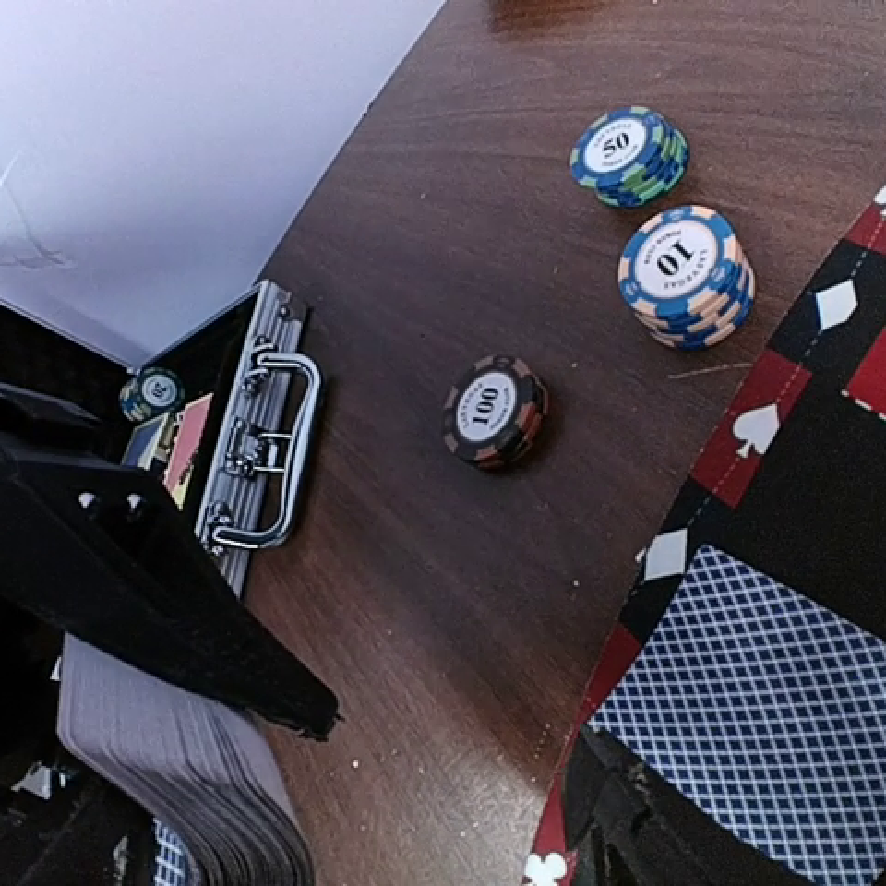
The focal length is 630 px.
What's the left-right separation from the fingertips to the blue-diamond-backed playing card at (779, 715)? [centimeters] The lateral offset of the blue-diamond-backed playing card at (779, 715) from the gripper fingertips is 10 centimeters to the right.
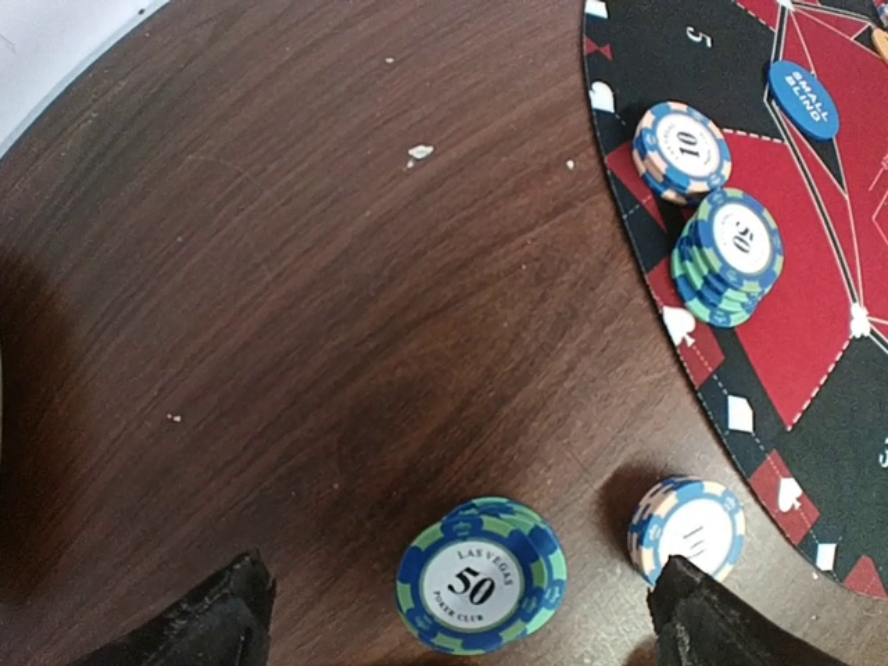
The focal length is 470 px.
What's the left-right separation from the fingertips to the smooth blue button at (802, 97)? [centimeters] The lateral offset of the smooth blue button at (802, 97) from the gripper fingertips is 17 centimeters to the right.
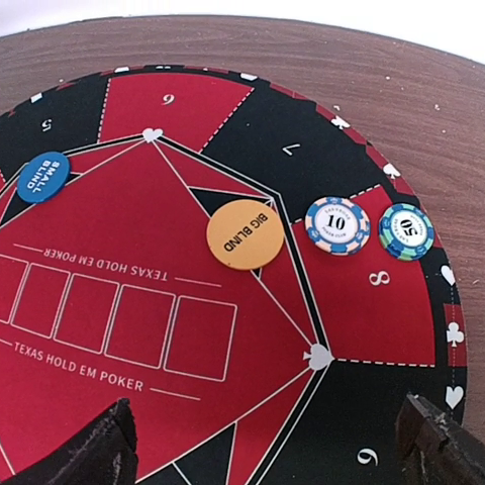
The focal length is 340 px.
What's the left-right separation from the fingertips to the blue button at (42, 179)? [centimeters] The lateral offset of the blue button at (42, 179) from the gripper fingertips is 17 centimeters to the left.
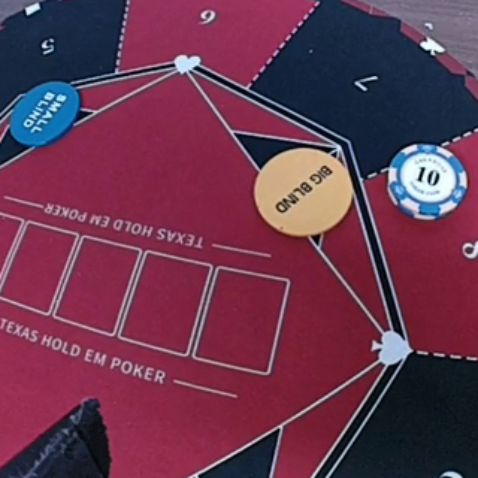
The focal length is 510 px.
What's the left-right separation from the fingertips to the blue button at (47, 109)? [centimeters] The lateral offset of the blue button at (47, 109) from the gripper fingertips is 16 centimeters to the left.
